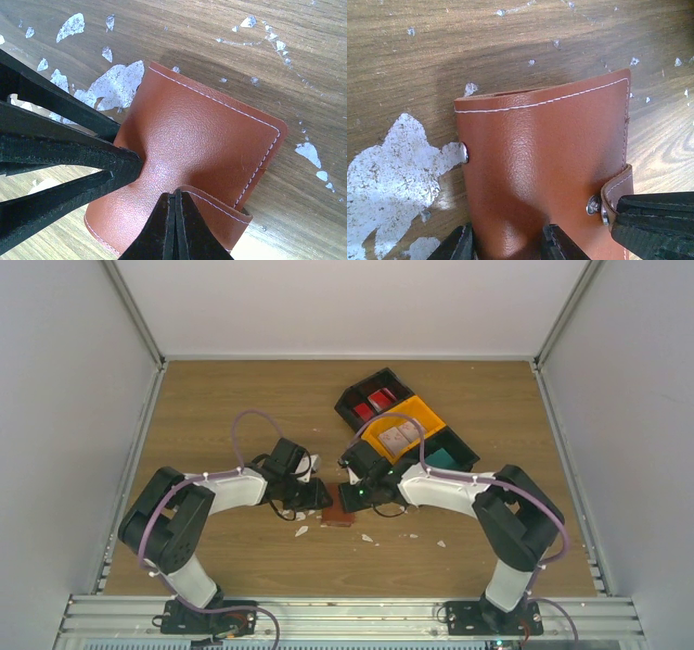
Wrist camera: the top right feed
Measured from the camera, the closer of the surface at (347, 76) and the surface at (536, 62) is the surface at (347, 76).
Measured from the camera, the closer of the card holder at (546, 149) and the surface at (683, 147) is the card holder at (546, 149).
Measured from the camera, the closer of the surface at (679, 62) and the surface at (435, 135) is the surface at (435, 135).
Going straight from the surface at (359, 257) to the card holder at (546, 149) covers 6.4 cm.
From the lens, the surface at (359, 257) is about 7.2 cm away.
